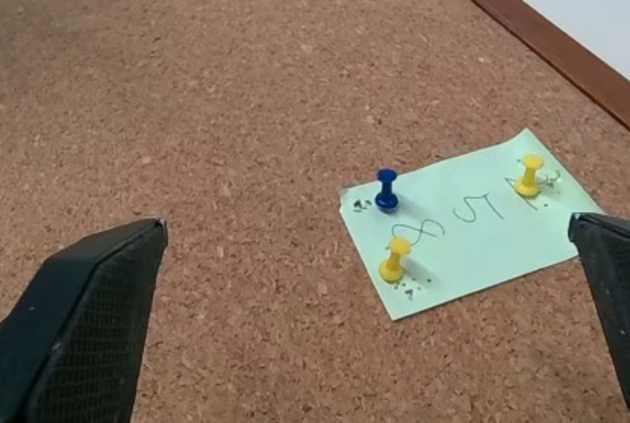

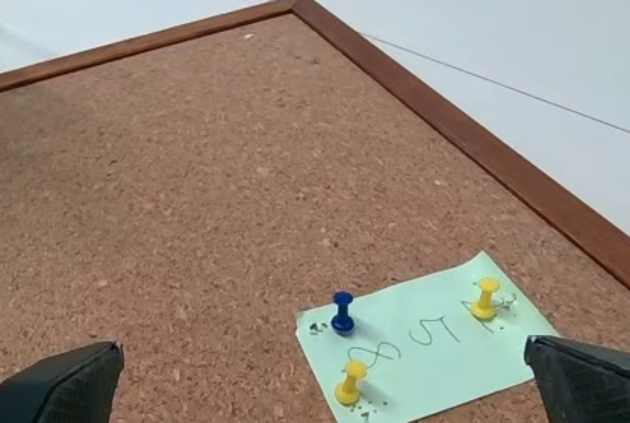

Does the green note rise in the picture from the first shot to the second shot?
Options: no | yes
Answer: no
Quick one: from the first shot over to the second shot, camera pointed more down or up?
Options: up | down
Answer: up
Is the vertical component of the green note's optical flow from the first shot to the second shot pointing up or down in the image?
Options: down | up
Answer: down
